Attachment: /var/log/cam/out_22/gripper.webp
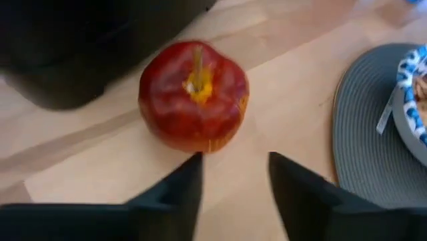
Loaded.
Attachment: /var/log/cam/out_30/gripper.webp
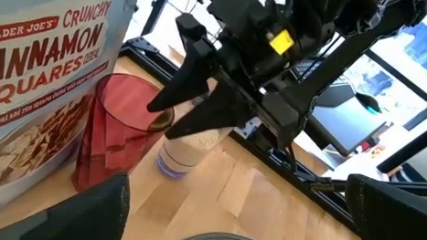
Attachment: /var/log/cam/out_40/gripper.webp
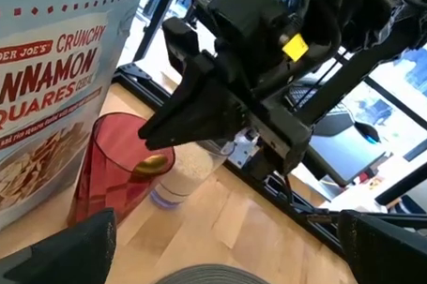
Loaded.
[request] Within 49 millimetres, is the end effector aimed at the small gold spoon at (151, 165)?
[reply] no
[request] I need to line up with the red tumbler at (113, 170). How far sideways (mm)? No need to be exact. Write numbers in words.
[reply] ninety-three millimetres left
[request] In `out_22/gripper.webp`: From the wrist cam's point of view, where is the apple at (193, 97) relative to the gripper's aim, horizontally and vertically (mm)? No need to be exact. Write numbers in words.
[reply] twenty-two millimetres left and twenty-nine millimetres up
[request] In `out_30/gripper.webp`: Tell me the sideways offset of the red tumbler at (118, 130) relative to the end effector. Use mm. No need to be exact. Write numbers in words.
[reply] one hundred three millimetres left
